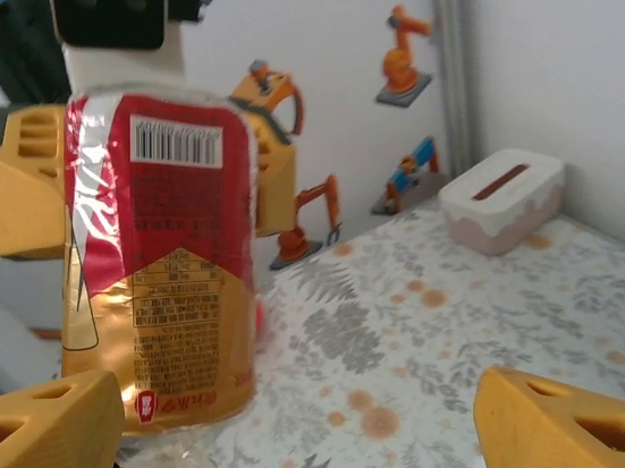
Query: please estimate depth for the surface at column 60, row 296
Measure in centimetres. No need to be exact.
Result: 78 cm
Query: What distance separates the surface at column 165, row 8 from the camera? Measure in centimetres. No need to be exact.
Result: 18 cm
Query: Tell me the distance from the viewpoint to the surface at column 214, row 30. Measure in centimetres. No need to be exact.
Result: 69 cm
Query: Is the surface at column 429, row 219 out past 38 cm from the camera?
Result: yes
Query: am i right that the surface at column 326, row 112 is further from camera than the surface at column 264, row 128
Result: yes
